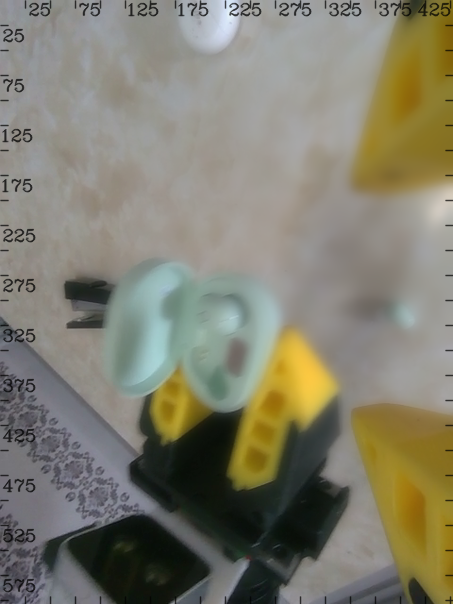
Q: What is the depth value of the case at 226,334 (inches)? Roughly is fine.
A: 6 inches
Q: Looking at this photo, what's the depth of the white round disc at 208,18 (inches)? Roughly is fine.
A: 10 inches
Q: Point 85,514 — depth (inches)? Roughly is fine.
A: 22 inches
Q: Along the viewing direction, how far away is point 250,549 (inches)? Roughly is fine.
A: 6 inches
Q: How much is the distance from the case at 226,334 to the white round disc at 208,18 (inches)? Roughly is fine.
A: 10 inches
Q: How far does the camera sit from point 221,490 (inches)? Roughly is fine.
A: 7 inches
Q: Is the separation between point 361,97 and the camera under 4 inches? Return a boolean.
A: false
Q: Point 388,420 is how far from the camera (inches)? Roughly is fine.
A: 3 inches
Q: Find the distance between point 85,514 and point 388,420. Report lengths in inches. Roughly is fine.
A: 24 inches
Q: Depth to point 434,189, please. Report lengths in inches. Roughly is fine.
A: 10 inches
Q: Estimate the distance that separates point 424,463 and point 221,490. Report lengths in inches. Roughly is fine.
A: 5 inches
